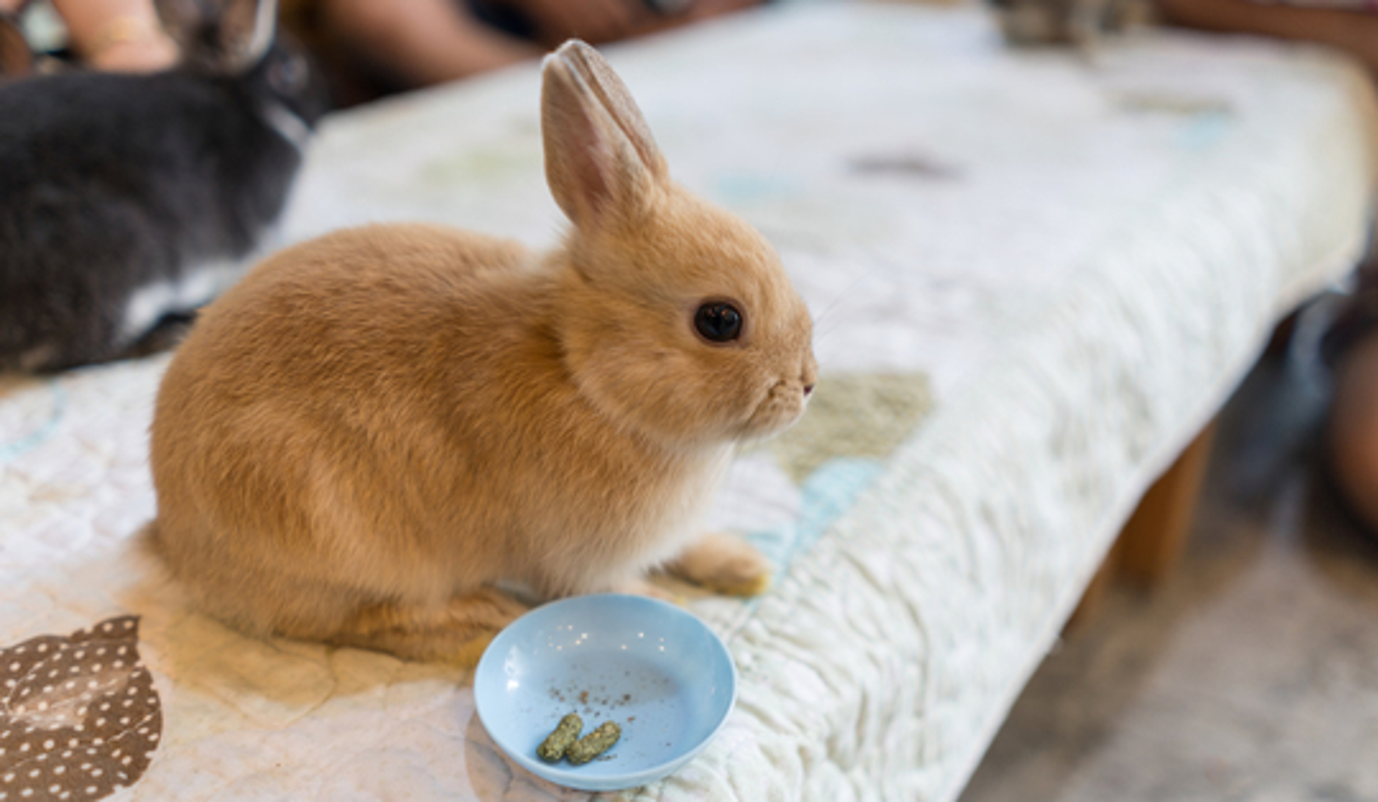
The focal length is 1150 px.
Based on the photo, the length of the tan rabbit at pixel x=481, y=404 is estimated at 8.7 inches.
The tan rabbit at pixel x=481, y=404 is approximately 5.1 inches in width.
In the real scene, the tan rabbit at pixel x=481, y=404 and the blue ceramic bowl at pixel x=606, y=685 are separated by 3.9 inches, point to point.
